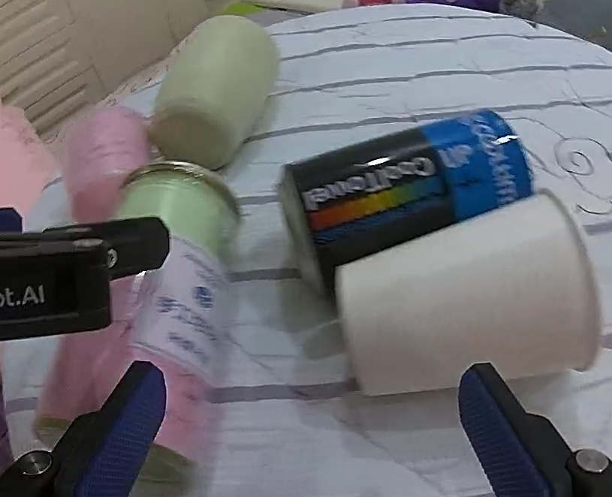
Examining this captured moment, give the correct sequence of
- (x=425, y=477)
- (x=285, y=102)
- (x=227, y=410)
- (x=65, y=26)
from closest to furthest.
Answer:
(x=425, y=477) < (x=227, y=410) < (x=285, y=102) < (x=65, y=26)

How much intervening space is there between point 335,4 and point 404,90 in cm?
100.2

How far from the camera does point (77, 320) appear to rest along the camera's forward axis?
3.67 inches

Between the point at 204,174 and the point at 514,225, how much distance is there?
0.140 m

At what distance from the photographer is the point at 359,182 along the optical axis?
19.0 centimetres

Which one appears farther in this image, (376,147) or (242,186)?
(242,186)

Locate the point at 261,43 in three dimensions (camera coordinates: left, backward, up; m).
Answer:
(0.033, -0.316, 0.150)

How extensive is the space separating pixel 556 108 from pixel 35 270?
1.119 ft

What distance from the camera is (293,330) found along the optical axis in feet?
0.703

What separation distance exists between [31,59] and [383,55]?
1.692 meters

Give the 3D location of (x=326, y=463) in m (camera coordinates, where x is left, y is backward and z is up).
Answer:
(-0.008, -0.167, -0.084)

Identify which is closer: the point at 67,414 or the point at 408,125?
the point at 67,414

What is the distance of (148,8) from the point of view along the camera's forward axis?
5.697 ft

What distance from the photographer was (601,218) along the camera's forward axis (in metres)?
0.224

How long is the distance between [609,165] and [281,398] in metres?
0.245

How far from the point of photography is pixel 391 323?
0.496 feet

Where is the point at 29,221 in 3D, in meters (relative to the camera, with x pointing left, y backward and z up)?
(0.213, -0.313, 0.021)

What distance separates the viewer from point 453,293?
14.6 cm

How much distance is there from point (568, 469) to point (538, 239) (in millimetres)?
88

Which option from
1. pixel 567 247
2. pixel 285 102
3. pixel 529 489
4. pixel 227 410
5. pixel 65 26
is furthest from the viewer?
pixel 65 26

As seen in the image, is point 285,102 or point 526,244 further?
point 285,102

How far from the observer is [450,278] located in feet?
0.484

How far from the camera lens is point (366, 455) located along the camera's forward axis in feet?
0.546
